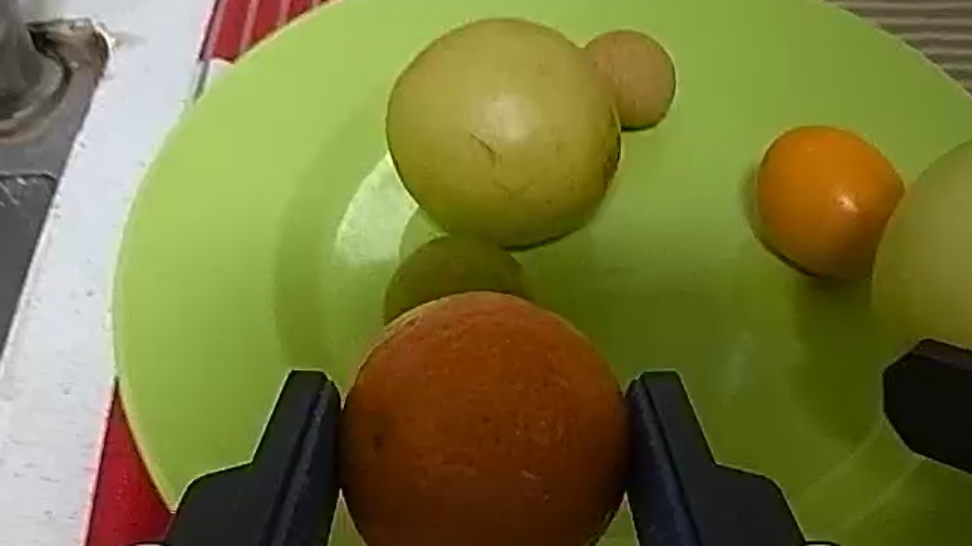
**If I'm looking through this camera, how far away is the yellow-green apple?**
7 inches

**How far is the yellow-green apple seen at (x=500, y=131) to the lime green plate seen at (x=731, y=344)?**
3 inches

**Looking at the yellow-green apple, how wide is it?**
2 inches

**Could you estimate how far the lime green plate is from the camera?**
8 inches

